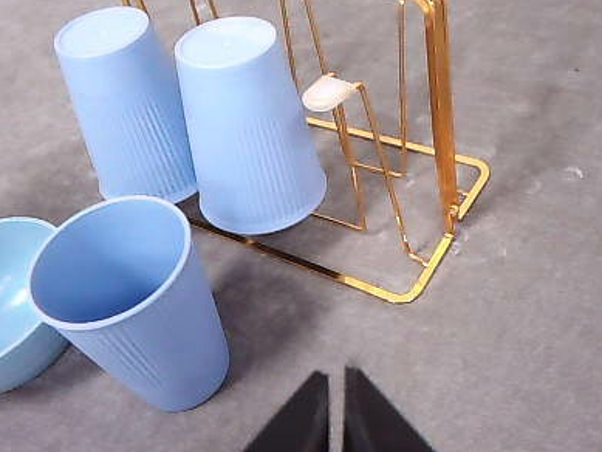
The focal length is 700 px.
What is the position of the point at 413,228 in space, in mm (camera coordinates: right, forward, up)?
(74, 450, -2)

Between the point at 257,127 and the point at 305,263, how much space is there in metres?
0.11

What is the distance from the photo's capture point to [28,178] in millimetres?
583

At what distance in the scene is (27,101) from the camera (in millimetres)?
664

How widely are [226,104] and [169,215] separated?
0.07 m

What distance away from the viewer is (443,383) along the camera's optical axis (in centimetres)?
37.3

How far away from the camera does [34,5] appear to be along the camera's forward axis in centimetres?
79.4

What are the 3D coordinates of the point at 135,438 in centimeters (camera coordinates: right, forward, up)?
(-9.2, 39.6, -11.9)

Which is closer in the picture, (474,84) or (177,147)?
(177,147)

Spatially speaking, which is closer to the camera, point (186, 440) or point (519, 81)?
point (186, 440)

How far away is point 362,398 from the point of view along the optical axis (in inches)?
4.25

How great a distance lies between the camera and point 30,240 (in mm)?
464

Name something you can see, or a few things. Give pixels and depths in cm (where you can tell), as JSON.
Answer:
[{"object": "cupboard", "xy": [444, 107], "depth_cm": 37.7}, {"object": "upright cup", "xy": [127, 307]}]

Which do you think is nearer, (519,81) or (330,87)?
(330,87)

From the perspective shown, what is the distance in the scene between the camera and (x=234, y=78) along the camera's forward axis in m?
0.36

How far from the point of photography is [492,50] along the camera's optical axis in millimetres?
552

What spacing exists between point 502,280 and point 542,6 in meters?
0.28

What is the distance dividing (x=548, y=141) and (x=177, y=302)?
0.933 ft
